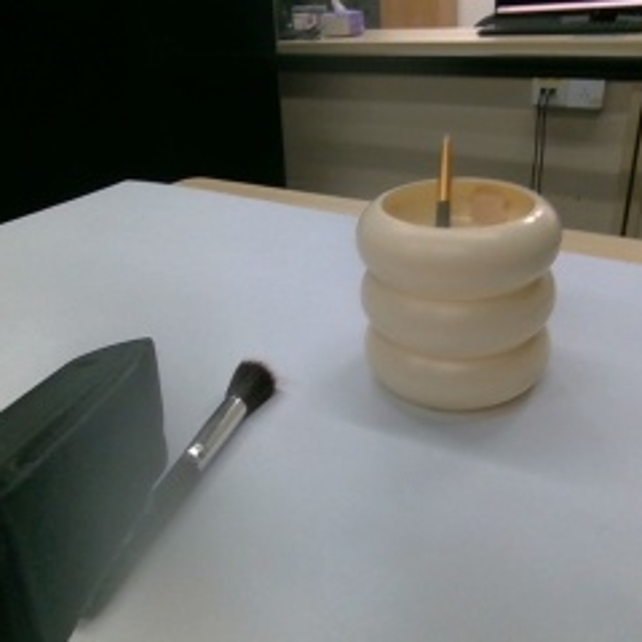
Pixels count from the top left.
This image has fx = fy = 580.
> Which is closest to the camera between the thin dark gold-tipped stick at <445, 196> and the cream ribbed holder at <456, 287>?
Pretty sure it's the cream ribbed holder.
> How wide is the cream ribbed holder at <456, 287>, for grasping purposes?
I'd say 94 millimeters.
> Estimate, in the real 3D scene, the distance from the cream ribbed holder at <456, 287> to the thin dark gold-tipped stick at <445, 196>.
That's roughly 73 millimeters.
